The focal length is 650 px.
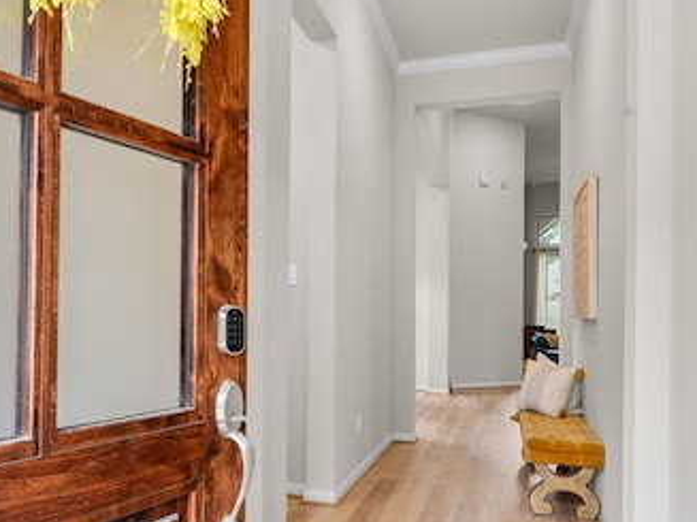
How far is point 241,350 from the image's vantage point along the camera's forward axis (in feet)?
3.52

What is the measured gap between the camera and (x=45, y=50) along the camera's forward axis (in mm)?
759

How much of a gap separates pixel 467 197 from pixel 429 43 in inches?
156

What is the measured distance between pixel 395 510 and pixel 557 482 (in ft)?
2.81

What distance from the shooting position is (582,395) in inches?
165

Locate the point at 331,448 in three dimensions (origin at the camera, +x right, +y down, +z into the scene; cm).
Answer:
(-10, 105, 351)

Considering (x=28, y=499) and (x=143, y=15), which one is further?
(x=143, y=15)

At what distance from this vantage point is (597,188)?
11.6 ft

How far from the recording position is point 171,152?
3.17 feet

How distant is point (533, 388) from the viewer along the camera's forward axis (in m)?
4.29

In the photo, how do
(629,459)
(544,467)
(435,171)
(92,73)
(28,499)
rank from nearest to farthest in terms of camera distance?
(28,499) < (92,73) < (629,459) < (544,467) < (435,171)

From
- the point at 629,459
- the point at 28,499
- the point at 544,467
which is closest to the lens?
the point at 28,499

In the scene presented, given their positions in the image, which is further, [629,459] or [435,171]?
[435,171]

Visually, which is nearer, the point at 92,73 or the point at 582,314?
the point at 92,73

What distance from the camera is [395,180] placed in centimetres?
512

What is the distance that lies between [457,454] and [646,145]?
3.40 metres

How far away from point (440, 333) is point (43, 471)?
25.9 feet

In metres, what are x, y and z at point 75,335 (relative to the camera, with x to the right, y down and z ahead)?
(-0.36, 0.10, 0.81)

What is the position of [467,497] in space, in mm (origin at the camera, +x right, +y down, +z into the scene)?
(683, 1373, 3667)

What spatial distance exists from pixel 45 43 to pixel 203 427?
0.57 m

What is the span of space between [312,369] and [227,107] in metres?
2.59

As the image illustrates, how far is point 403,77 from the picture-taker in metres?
5.42

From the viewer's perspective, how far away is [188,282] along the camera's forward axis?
993 mm
